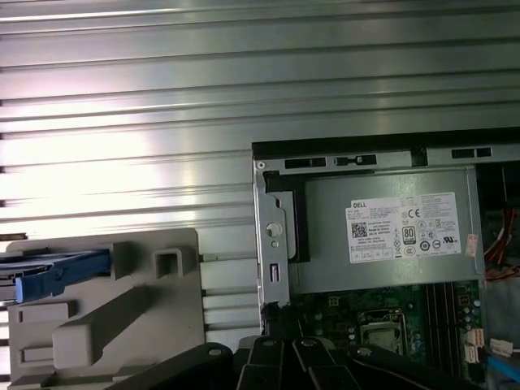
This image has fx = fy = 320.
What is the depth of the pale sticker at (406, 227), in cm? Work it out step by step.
Actual size ≈ 7.6 cm
Edge pixels: (348, 232), (457, 223)
Size in pixels = √((457 − 348)² + (232 − 223)²) = 109 px
Distance from the camera = focal length × actual size / size in pixels = 320 × 7.6 / 109 = 22.3 cm
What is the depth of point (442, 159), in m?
0.21
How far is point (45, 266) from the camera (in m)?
0.24
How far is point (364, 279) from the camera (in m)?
0.22
